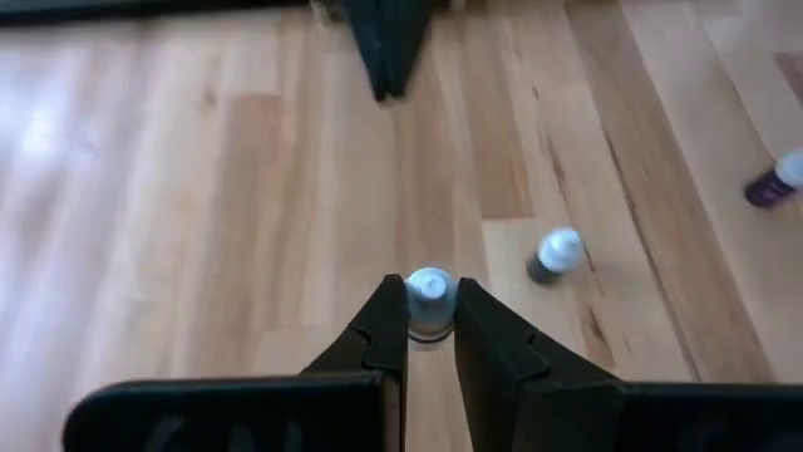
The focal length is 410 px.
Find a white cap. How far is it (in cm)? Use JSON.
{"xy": [561, 251], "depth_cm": 18.9}
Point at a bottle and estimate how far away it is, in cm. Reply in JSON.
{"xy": [779, 182], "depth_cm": 21.8}
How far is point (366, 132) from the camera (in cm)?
27.0
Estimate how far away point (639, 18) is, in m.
0.303
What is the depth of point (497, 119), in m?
0.270
